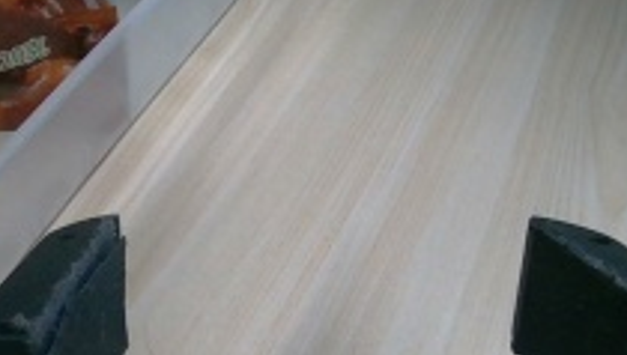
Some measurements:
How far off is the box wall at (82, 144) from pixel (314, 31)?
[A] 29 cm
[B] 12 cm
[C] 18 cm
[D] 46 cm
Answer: [B] 12 cm
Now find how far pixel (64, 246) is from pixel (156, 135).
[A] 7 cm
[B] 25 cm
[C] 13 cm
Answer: [C] 13 cm
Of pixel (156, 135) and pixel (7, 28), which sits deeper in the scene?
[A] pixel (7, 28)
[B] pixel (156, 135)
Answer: [B] pixel (156, 135)
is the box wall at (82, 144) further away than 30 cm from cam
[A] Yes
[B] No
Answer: [B] No
